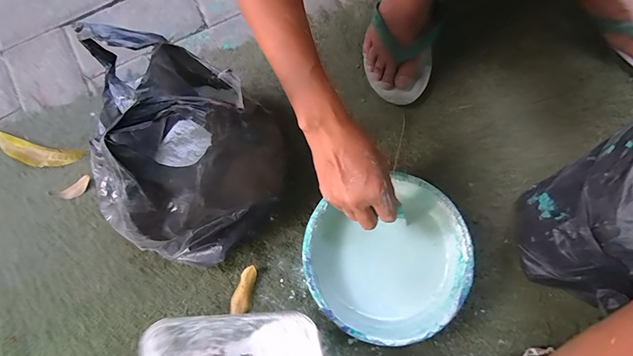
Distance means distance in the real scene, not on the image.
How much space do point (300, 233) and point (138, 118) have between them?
0.262 meters

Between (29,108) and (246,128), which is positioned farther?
(29,108)

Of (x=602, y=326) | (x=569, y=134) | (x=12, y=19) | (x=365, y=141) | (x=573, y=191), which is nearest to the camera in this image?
(x=602, y=326)

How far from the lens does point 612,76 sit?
51.0cm

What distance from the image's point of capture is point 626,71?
0.512 meters

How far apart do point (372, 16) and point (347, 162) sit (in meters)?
0.302

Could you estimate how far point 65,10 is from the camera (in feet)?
1.790

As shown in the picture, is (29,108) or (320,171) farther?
(29,108)

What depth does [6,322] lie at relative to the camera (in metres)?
0.466

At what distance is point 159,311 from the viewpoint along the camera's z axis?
1.526 feet

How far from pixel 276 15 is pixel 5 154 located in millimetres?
473

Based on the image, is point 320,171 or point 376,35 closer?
point 320,171

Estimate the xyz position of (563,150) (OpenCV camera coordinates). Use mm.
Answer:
(356, -40, 492)

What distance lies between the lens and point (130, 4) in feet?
1.817

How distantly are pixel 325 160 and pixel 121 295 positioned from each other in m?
0.356

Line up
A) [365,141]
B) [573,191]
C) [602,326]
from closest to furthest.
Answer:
[602,326] → [365,141] → [573,191]

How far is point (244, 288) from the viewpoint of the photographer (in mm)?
458

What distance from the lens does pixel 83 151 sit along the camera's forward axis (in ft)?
1.640

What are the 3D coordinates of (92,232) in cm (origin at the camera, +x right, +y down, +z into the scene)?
(-32.0, 7.8, 48.8)

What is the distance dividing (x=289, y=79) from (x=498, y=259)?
375mm

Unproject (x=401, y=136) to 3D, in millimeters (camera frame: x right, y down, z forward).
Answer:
(125, -61, 503)

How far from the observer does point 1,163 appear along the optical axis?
0.499 m

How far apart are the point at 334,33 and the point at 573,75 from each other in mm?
368
